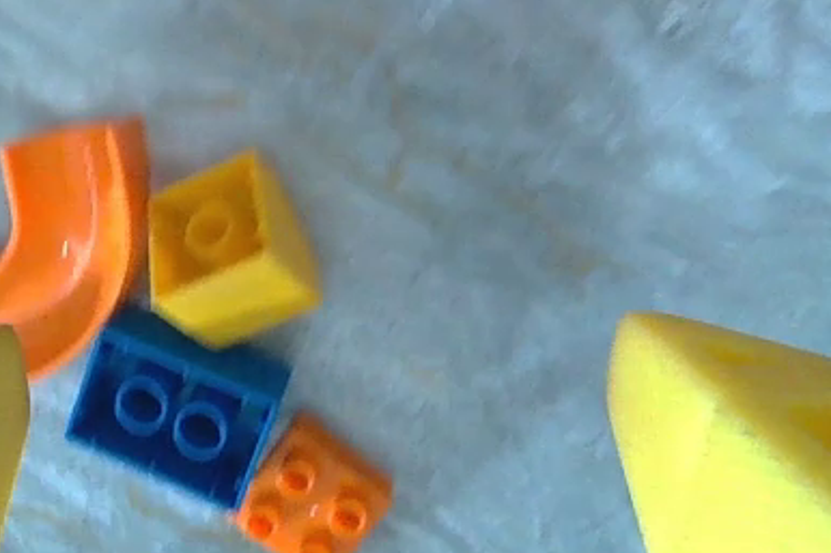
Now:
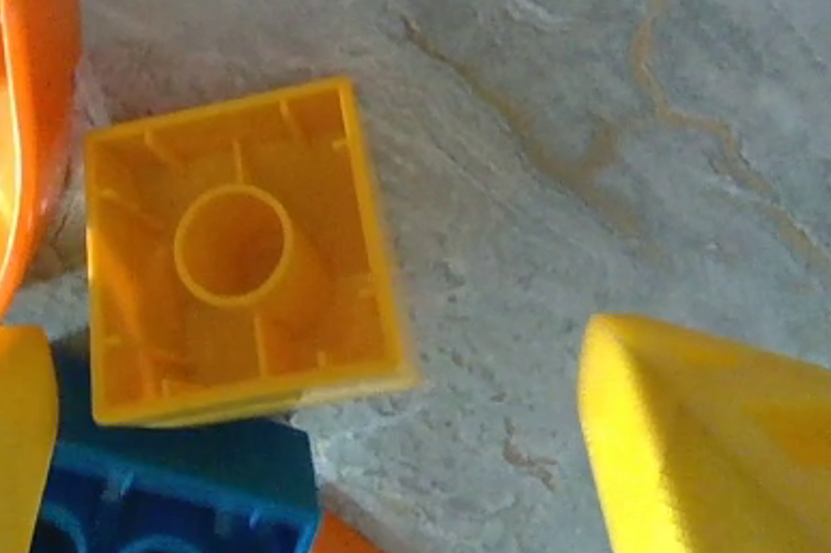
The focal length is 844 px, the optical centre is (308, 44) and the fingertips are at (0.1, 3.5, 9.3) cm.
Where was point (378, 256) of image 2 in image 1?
[271, 219]
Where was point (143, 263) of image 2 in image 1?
[174, 251]
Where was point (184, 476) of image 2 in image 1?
[221, 377]
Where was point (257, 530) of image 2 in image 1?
[255, 409]
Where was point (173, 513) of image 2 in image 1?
[213, 395]
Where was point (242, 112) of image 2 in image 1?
[209, 175]
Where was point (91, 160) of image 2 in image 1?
[149, 210]
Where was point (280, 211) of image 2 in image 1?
[225, 211]
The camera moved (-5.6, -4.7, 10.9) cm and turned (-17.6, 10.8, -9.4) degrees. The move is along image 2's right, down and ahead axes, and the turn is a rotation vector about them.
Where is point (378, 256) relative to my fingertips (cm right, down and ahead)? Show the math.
Match in image 1: (271, 219)
Lens distortion: small
With the camera's turn undone = (271, 219) rotated by (17.6, -10.8, 9.4) degrees = (102, -63)
Disparity in y = -63 − 256 = -319 px
Pixels from centre = -63 − 44 = -107 px
Depth = (focal length × move down − pixels from centre × move ahead) / disparity = (844 × (-4.7) − (-107) × 10.9) / (-319) = (-3966.8 − (-1166.3)) / (-319) = -2800.5 / (-319) = 8.8 cm
Right of the camera = (x − centre x) × depth / focal length = (378 − 308) × 8.8 / 844 = 0.7 cm
Down from the camera = (y − centre y) × depth / focal length = (256 − 44) × 8.8 / 844 = 2.2 cm
From the fingertips = (right, down, depth) − fingertips = (0.7, 2.2, 8.8) − (0.1, 3.5, 9.3) = (0.6, -1.3, -0.5) cm
Would the fingertips close on that exact spot? maybe
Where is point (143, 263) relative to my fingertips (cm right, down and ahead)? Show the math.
Match in image 1: (174, 251)
Lens distortion: small
With the camera's turn undone = (174, 251) rotated by (17.6, -10.8, 9.4) degrees = (-3, -47)
Disparity in y = -47 − 263 = -310 px
Pixels from centre = -47 − 44 = -91 px
Depth = (focal length × move down − pixels from centre × move ahead) / disparity = (844 × (-4.7) − (-91) × 10.9) / (-310) = (-3966.8 − (-991.9)) / (-310) = -2974.9 / (-310) = 9.6 cm
Right of the camera = (x − centre x) × depth / focal length = (143 − 308) × 9.6 / 844 = -1.9 cm
Down from the camera = (y − centre y) × depth / focal length = (263 − 44) × 9.6 / 844 = 2.5 cm
From the fingertips = (right, down, depth) − fingertips = (-1.9, 2.5, 9.6) − (0.1, 3.5, 9.3) = (-2.0, -1.0, 0.3) cm
Would the fingertips close on that exact spot? maybe
